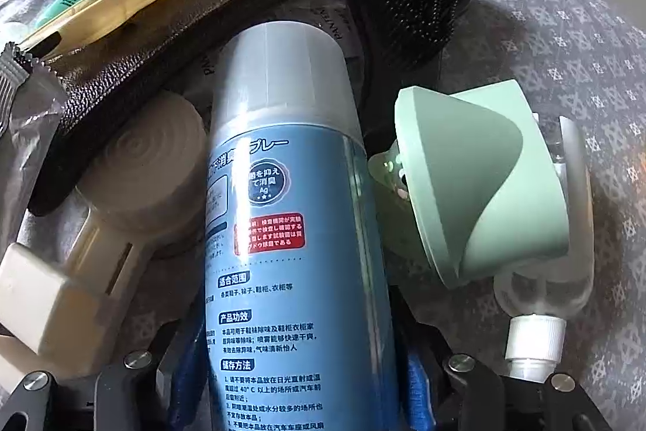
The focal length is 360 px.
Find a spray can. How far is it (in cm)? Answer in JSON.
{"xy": [290, 271], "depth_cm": 7.8}
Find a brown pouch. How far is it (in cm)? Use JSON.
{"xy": [179, 25], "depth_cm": 10.6}
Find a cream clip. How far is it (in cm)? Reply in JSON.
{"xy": [62, 300], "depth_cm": 7.1}
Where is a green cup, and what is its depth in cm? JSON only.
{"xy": [477, 183], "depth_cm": 8.7}
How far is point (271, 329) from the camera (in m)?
0.073
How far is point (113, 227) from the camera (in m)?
0.099
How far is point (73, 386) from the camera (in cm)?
6.4
